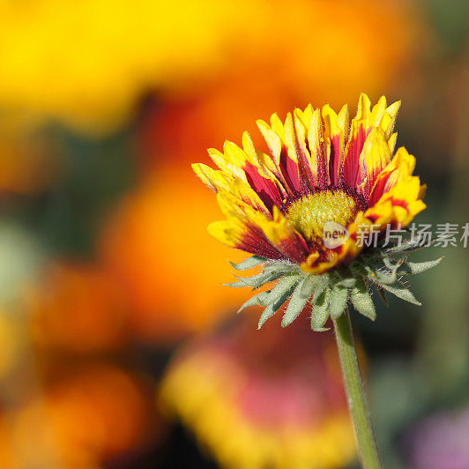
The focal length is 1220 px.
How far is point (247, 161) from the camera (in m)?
0.248
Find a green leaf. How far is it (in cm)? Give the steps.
Position in the image: (256, 279)
Edge pixels: (225, 286), (282, 274)
Apparent span = sqrt((282 - 225)^2 + (286 - 274)^2) = 58 px
Physical span: about 1.2 cm
Depth = focal length * physical span / apparent span = 1220 * 1.2 / 58 = 25.2 cm
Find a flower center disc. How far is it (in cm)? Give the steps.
Position in the image: (321, 212)
Edge pixels: (289, 220), (356, 202)
Apparent span = sqrt((356 - 289)^2 + (220 - 202)^2) = 69 px
Physical span: about 1.5 cm
Depth = focal length * physical span / apparent span = 1220 * 1.5 / 69 = 26.5 cm
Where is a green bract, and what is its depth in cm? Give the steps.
Position in the image: (331, 284)
Edge pixels: (229, 286), (439, 263)
Apparent span = sqrt((439 - 229)^2 + (286 - 263)^2) = 211 px
Physical span: about 4.2 cm
Depth = focal length * physical span / apparent span = 1220 * 4.2 / 211 = 24.3 cm
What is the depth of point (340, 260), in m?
0.237
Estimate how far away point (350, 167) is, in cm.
25.8
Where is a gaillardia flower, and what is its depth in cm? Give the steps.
Position in the image: (318, 208)
Edge pixels: (313, 326), (329, 106)
Apparent span = sqrt((329 - 313)^2 + (326 - 106)^2) = 221 px
Physical span: about 4.4 cm
Depth = focal length * physical span / apparent span = 1220 * 4.4 / 221 = 24.3 cm
